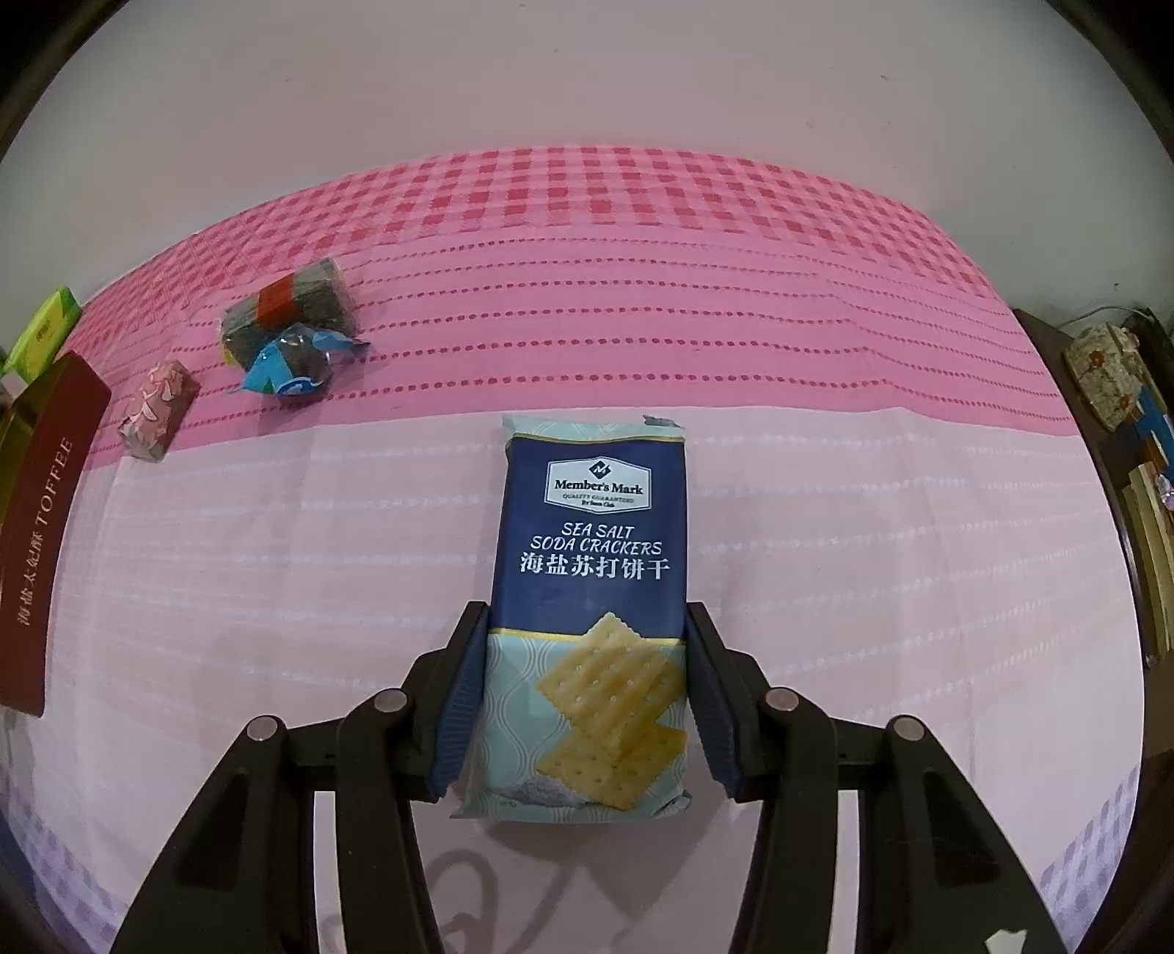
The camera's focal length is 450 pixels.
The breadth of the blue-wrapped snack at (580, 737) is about 48mm.
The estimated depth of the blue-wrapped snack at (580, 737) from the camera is 94mm.
